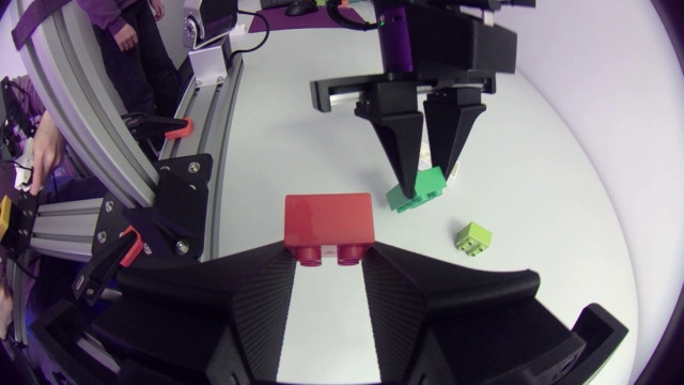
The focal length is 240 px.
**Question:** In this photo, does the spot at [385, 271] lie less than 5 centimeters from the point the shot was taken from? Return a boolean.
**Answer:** false

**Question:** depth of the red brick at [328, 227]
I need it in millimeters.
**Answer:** 88

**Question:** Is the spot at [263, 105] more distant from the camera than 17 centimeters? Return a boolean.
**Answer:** true

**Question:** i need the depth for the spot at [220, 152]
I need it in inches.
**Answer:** 10.9

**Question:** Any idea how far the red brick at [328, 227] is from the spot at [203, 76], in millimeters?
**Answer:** 373

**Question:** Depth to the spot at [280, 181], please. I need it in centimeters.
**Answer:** 28.4

